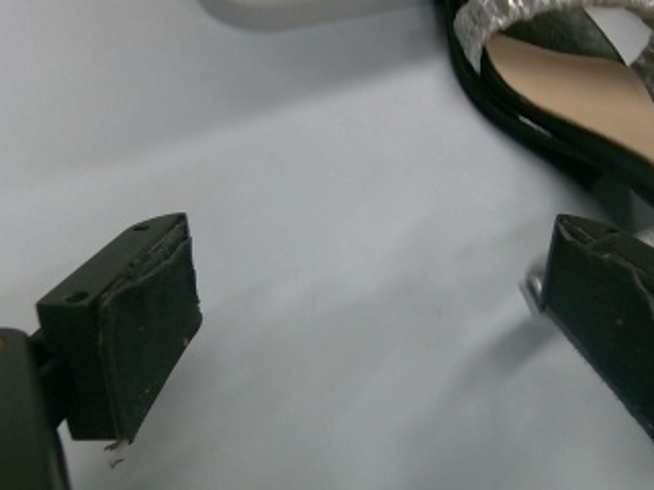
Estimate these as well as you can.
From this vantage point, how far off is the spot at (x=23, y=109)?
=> 144 mm
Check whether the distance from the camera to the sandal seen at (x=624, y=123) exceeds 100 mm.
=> yes
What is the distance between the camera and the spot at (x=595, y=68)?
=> 196 mm
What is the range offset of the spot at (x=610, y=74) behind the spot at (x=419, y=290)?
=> 56 mm
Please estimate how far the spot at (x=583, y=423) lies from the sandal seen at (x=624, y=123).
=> 117 mm
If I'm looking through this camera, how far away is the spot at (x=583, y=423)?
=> 126 mm
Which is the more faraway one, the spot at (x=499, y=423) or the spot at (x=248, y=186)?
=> the spot at (x=248, y=186)
